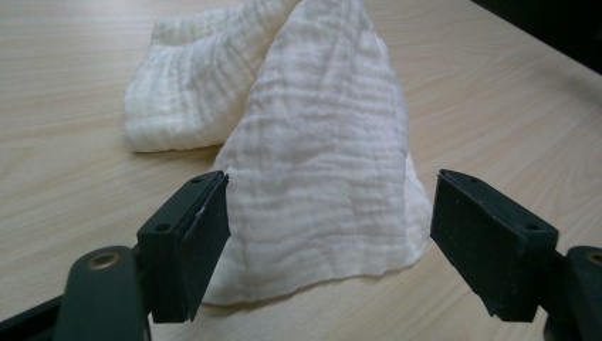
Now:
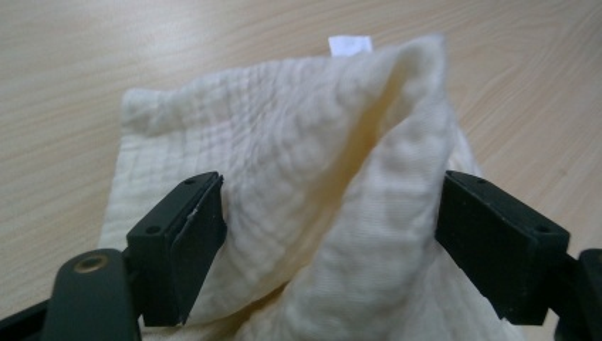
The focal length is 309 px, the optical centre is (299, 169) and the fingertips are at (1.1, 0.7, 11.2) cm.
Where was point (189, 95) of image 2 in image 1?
[202, 18]
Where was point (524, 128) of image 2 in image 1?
[455, 106]
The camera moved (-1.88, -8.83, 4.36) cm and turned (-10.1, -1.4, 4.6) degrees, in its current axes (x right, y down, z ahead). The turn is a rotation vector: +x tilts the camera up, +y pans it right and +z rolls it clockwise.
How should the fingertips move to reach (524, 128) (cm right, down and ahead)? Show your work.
Same point in image 1: (455, 106)
Lens distortion: small
Without the rotation = (455, 106) rotated by (10.1, 1.4, -4.6) degrees = (466, 31)
Shift in y = 31 - 128 = -97 px
Pixels from centre = 31 - 169 = -138 px
Depth = (focal length * move down - pixels from centre * move ahead) / shift = (309 * (-8.83) - (-138) * 4.36) / (-97) = (-2728.47 - (-601.68)) / (-97) = -2126.79 / (-97) = 21.9 cm
Right of the camera ~ 16.1 cm
Down from the camera ~ -3.0 cm
Offset = (right, down, depth) - fingertips = (16.1, -3.0, 21.9) - (1.1, 0.7, 11.2) = (15.0, -3.7, 10.7) cm
Between the fingers? no
